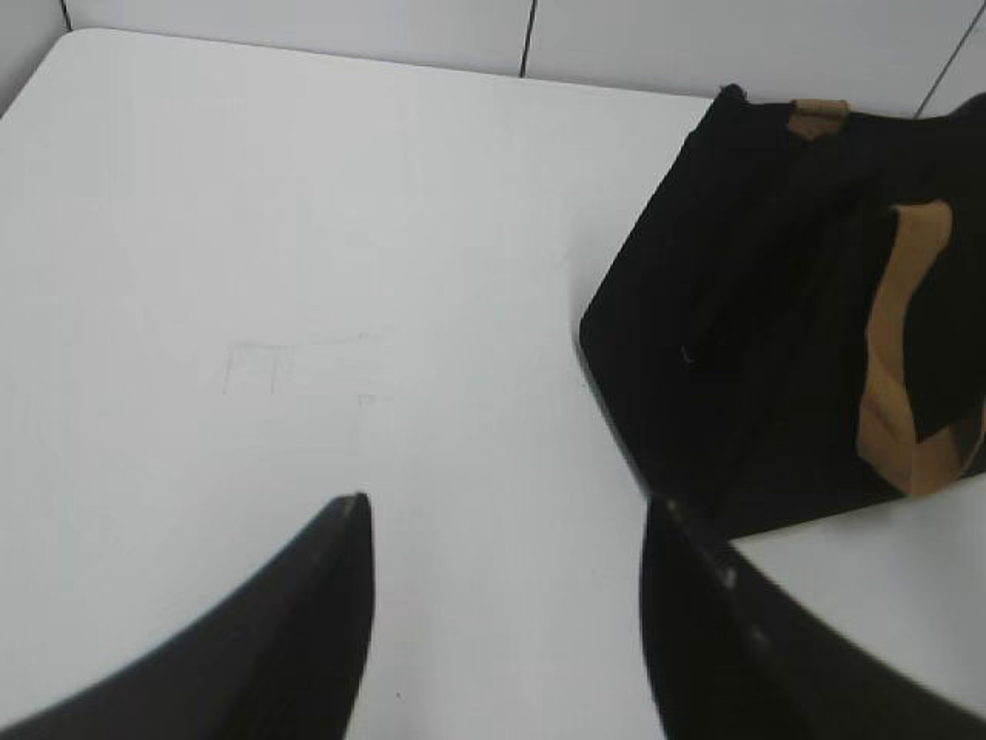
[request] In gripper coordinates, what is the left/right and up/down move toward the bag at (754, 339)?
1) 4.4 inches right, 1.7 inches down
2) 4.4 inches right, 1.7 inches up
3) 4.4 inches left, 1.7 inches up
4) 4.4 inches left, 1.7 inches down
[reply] 1
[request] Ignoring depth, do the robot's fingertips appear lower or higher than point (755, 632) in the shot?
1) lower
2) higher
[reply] 2
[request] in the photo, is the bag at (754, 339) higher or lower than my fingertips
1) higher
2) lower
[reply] 1
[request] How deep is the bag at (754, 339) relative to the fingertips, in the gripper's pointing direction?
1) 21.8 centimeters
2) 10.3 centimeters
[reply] 1
